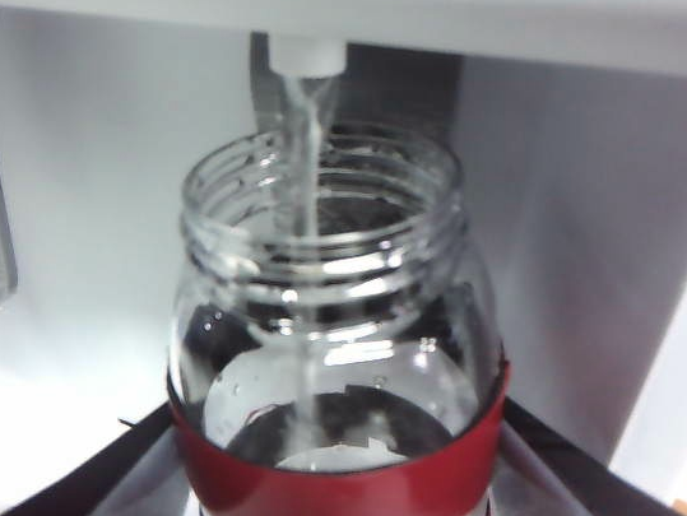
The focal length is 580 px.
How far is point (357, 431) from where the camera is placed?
0.263 feet

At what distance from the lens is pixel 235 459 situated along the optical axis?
82mm

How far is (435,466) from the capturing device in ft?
0.270

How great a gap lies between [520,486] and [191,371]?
2.06 inches

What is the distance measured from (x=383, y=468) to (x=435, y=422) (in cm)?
1.0

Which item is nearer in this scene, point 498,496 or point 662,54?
point 662,54

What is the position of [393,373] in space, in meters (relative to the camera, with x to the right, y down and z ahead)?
(0.007, 0.017, 0.084)

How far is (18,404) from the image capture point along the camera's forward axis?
0.233 meters

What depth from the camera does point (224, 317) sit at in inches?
3.42

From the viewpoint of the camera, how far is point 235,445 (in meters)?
0.083

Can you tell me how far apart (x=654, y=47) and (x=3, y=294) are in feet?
0.555

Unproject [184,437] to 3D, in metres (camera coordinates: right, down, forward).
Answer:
(-0.024, 0.027, 0.088)

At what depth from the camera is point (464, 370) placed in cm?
8.9

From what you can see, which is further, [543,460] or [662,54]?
[543,460]

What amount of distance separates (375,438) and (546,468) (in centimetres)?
2.3

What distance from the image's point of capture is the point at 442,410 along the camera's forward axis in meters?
0.085

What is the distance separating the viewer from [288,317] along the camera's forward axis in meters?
0.084

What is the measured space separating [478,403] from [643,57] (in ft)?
0.171

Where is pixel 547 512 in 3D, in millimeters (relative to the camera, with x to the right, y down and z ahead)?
(27, 34, 79)

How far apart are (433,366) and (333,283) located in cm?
2.0

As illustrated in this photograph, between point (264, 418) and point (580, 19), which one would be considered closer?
point (580, 19)
